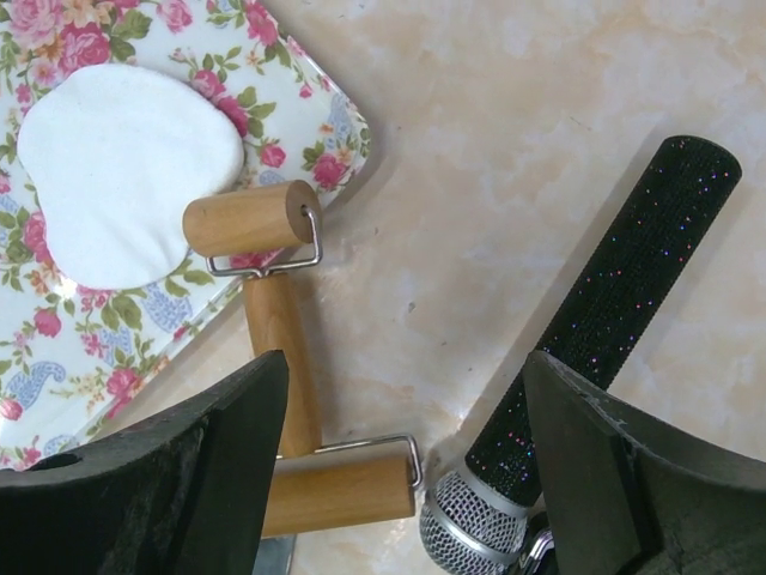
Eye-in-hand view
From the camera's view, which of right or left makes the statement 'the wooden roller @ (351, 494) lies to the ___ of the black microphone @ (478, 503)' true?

left

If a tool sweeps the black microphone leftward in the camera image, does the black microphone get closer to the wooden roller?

yes

